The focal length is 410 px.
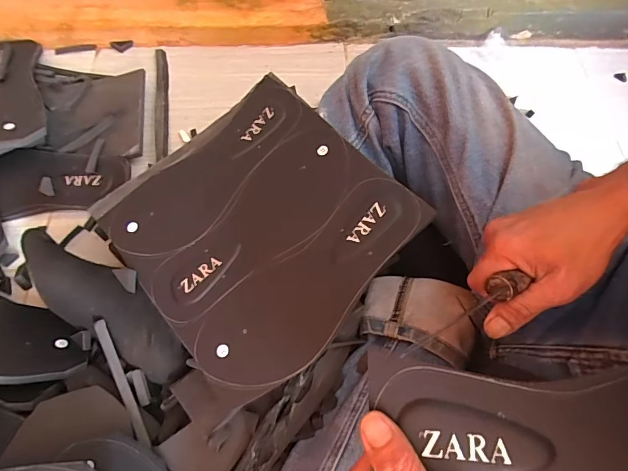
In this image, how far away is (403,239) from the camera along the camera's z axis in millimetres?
370

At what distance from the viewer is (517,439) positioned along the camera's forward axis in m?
0.22

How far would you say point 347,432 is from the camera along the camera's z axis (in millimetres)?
346

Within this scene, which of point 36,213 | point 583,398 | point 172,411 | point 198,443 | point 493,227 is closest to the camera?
point 583,398

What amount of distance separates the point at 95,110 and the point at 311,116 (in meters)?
0.34

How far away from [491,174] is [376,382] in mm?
253

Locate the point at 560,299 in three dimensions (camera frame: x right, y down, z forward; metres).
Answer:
(0.170, 0.044, 0.279)

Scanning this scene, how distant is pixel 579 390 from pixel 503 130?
261 millimetres

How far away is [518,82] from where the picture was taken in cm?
67.9

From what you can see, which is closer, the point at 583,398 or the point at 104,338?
the point at 583,398

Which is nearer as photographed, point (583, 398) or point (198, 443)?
point (583, 398)

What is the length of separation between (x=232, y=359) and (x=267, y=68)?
1.527ft

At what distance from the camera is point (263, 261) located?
393 mm

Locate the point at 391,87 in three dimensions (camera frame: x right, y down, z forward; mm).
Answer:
(76, -146, 400)

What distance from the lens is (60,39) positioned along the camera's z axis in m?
0.63

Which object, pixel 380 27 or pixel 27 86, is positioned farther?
pixel 380 27

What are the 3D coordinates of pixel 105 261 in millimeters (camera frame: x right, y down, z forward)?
(-252, 31, 490)

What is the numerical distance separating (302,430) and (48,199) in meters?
0.41

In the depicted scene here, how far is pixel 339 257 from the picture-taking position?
37.9 cm

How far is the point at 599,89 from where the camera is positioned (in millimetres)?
663

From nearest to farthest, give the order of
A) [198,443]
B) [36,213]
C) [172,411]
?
[198,443]
[172,411]
[36,213]

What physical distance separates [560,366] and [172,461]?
13.07 inches

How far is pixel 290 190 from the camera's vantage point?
414mm
